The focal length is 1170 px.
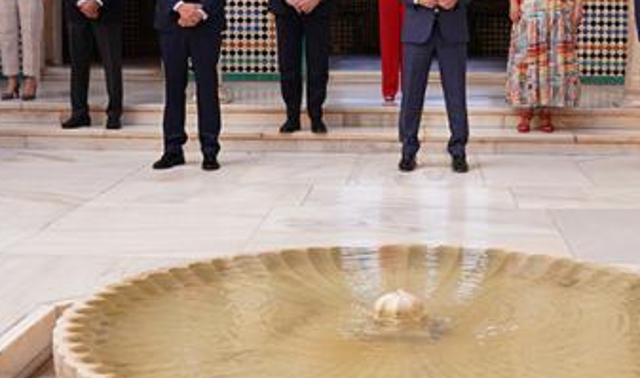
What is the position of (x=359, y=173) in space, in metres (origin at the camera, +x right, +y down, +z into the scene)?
(0.19, -0.07, 5.54)

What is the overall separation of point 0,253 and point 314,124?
280cm

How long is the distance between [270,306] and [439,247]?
0.60 metres

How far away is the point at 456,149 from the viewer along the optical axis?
5599 mm

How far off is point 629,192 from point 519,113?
66.2 inches

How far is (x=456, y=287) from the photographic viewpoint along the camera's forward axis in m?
2.76

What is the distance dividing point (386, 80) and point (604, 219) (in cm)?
288

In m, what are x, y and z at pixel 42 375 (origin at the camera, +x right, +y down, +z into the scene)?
(-0.64, 0.43, 2.83)

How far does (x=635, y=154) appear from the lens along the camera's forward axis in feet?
20.4

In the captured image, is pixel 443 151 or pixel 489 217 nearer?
pixel 489 217

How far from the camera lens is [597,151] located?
6.30m

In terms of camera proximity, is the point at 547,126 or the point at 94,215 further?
the point at 547,126

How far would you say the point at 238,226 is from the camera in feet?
14.0

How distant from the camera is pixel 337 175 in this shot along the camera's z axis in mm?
5488

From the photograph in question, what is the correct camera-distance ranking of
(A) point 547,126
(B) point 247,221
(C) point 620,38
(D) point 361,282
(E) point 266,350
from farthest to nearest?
(C) point 620,38
(A) point 547,126
(B) point 247,221
(D) point 361,282
(E) point 266,350

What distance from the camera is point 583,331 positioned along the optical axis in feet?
7.93

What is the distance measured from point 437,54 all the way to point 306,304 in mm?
3150

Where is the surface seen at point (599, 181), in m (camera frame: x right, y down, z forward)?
(1.28, -0.03, 5.31)

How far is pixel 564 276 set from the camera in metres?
2.81

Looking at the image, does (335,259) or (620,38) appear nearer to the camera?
(335,259)

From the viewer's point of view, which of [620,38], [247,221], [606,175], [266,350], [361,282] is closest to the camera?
[266,350]

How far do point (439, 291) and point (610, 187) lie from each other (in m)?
2.64

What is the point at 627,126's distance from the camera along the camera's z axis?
663 cm
